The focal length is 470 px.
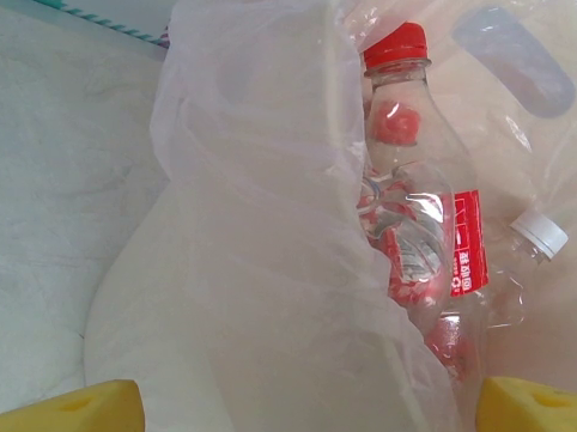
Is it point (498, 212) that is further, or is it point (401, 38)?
point (498, 212)

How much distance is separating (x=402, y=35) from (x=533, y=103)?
0.097m

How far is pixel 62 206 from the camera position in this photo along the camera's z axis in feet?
1.136

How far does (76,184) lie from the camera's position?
0.357 metres

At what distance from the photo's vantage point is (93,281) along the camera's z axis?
340 mm

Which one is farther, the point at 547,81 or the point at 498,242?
the point at 498,242

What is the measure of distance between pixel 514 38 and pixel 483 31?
0.054ft

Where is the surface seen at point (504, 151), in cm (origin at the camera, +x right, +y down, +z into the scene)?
(13.2, -3.9, 28.2)

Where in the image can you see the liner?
[275, 333]

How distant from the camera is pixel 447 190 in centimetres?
20.6

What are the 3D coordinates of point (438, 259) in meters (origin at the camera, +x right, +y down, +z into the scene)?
(0.063, 0.018, 0.193)

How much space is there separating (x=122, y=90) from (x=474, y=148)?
29.1 cm

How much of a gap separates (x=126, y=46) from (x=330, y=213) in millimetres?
401

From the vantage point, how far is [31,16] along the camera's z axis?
385 mm

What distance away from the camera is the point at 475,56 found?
0.248 metres

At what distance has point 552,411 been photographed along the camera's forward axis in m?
0.072

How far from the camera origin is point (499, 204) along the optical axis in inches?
11.35

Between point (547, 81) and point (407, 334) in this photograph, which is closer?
point (407, 334)
